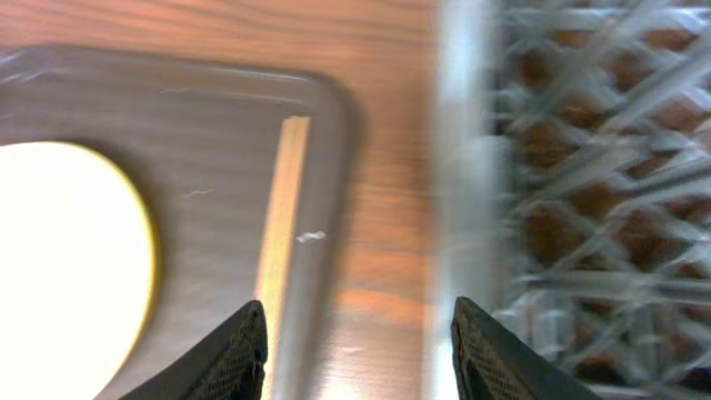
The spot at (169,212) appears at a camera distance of 246 mm.
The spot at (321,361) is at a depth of 218 mm.
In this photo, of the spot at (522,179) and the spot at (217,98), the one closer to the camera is the spot at (522,179).
